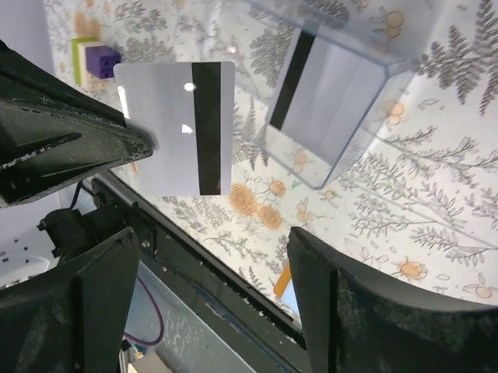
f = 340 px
Q: Looking from the camera, where would a wedge on the purple-and-green toy brick seen at 103,56 stop it from drifting sideways into the white credit card seen at 178,93, right or left?
A: Right
Q: If a detector's box for the purple-and-green toy brick seen at 103,56 landed squarely on the white credit card seen at 178,93, is the box displaced to the left or right of where it belongs?
A: Right
